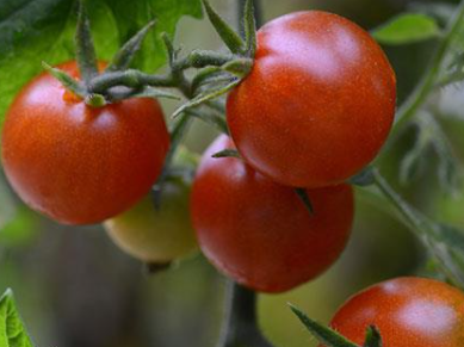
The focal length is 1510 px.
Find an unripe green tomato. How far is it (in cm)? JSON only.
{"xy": [156, 225], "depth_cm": 30.7}
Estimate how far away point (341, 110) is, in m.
0.241
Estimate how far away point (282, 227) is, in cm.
27.4
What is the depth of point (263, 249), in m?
0.276
